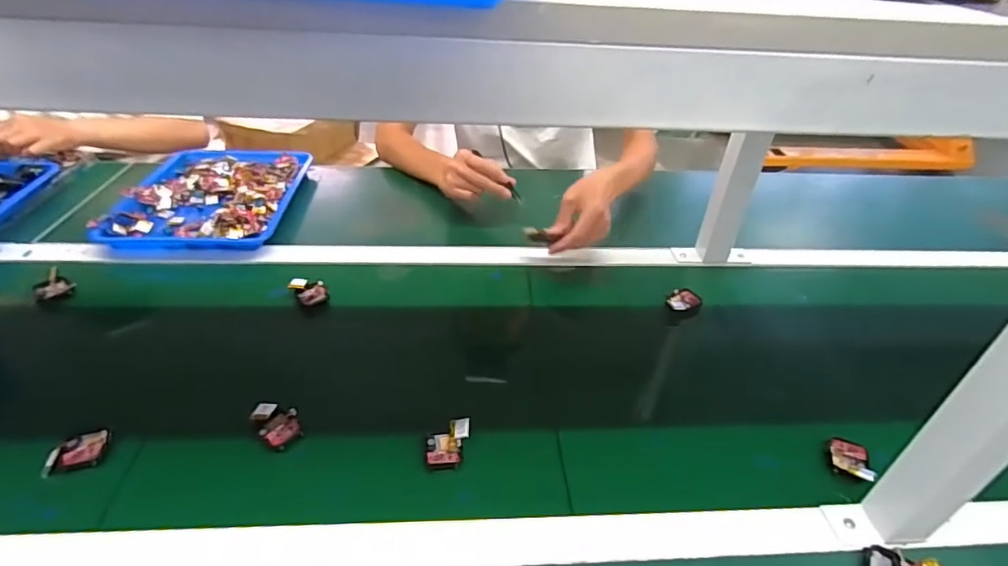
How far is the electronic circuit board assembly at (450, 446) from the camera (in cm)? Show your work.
Endpoints: (452, 419), (452, 468)
Physical size ≈ 4.9 cm
Apparent size = 468 - 419 = 49 px
Focal length ≈ 530 px
Depth = focal length * physical size / apparent size = 530 * 4.9 / 49 = 53.0 cm
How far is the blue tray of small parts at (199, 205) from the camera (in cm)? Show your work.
Endpoints: (89, 238), (311, 159)
Physical size ≈ 38.8 cm
Apparent size = sqrt((311 - 89)^2 + (238 - 159)^2) = 236 px
Depth = focal length * physical size / apparent size = 530 * 38.8 / 236 = 87.1 cm
